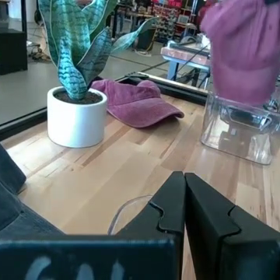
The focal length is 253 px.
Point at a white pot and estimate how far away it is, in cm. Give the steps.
Pixel: (76, 117)
Opposite edges: (46, 115), (105, 120)
Size in the image = sqrt((105 - 46)^2 + (120 - 115)^2) = 59 px
Physical size ≈ 9.5 cm
Distance from the camera = focal length * physical size / size in the image = 253 * 9.5 / 59 = 40.7 cm
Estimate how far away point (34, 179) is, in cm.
33.6
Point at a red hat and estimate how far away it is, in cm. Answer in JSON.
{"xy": [136, 101], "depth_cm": 56.7}
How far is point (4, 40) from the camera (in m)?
3.080
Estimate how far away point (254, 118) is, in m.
0.459
